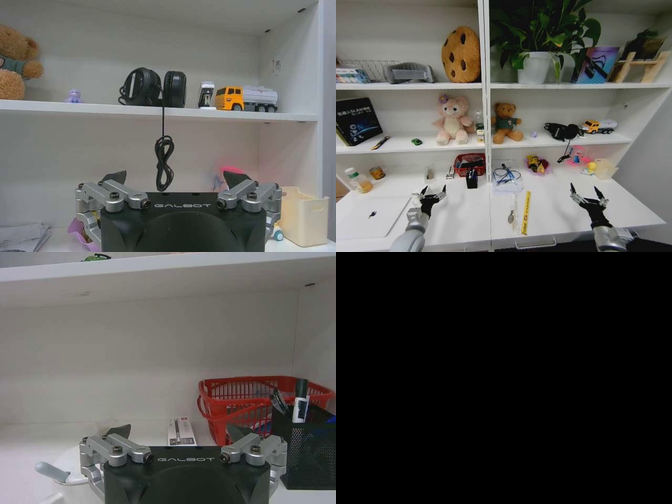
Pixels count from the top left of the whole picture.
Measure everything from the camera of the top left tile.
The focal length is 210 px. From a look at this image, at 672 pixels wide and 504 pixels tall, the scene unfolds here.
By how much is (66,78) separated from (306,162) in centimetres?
76.4

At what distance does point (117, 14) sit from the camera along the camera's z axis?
0.651m

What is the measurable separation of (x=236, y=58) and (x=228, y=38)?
0.078 m

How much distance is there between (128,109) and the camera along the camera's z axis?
42.9 cm

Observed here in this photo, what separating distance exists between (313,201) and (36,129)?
78.1 cm

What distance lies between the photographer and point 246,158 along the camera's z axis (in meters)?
0.786

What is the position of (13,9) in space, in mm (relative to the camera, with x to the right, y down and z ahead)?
(-429, -333, 572)

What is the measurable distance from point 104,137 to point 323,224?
0.657 metres

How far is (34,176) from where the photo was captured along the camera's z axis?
0.591 meters

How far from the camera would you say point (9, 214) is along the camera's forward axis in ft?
1.886

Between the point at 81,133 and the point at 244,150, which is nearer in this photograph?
the point at 81,133

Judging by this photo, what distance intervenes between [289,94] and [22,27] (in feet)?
2.745

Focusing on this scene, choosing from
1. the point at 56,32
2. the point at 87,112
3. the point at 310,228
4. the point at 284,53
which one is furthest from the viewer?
the point at 284,53

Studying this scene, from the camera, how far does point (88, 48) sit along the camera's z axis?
63.0 centimetres

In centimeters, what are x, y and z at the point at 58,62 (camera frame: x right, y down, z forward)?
(-32.3, -19.5, 60.6)

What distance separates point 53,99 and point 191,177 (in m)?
0.513

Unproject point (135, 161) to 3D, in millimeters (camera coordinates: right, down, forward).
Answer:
(-102, 109, 671)

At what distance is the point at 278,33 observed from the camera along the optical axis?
0.712m

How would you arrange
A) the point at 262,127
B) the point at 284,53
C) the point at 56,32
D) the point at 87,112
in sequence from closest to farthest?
the point at 87,112, the point at 56,32, the point at 284,53, the point at 262,127

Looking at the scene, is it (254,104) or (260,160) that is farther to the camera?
(260,160)

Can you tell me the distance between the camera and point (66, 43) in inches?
24.06

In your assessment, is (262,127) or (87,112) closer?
(87,112)

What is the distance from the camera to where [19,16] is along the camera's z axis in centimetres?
57.6
